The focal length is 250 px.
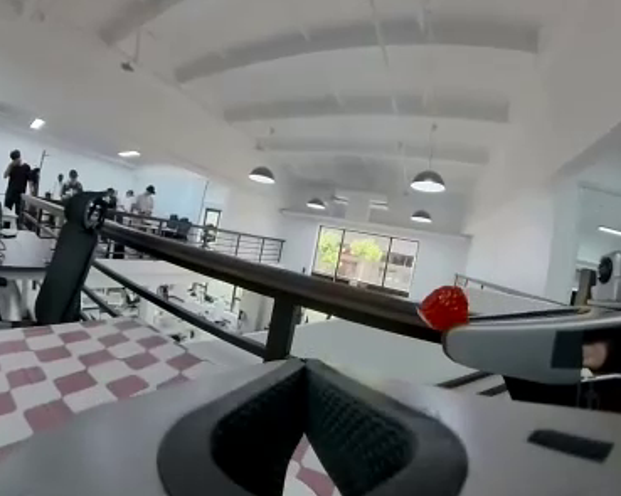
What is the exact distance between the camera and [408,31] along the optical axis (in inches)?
91.08

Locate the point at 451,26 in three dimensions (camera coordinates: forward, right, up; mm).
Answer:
(2055, 1603, 2458)

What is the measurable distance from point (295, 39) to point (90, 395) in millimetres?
4027

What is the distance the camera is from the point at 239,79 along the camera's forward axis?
388.2cm

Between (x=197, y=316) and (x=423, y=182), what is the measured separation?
12.055 feet

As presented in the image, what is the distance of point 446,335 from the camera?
0.128m

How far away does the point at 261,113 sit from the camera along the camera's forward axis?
4.746 metres

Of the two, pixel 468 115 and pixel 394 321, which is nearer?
pixel 394 321

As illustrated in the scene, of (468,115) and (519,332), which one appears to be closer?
(519,332)

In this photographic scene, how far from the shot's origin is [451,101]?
3.399m

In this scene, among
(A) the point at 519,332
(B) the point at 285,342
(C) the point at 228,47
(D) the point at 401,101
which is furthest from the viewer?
(D) the point at 401,101

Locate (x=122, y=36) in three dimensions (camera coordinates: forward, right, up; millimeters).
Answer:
(2471, -2748, 3103)

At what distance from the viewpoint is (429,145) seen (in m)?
4.694

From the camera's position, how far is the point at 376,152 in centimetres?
499.3

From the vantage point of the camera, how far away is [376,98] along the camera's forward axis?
3.903 m

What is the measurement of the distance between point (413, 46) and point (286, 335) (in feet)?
11.546

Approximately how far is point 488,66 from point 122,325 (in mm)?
4191

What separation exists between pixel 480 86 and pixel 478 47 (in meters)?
0.801

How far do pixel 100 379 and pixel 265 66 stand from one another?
438.2cm

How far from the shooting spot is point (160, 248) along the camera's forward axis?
2.683 feet

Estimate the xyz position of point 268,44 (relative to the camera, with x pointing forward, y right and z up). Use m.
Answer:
(3.006, -0.587, 2.929)

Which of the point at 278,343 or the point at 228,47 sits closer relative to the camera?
the point at 278,343

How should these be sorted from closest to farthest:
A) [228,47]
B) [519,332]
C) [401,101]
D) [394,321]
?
1. [519,332]
2. [394,321]
3. [228,47]
4. [401,101]
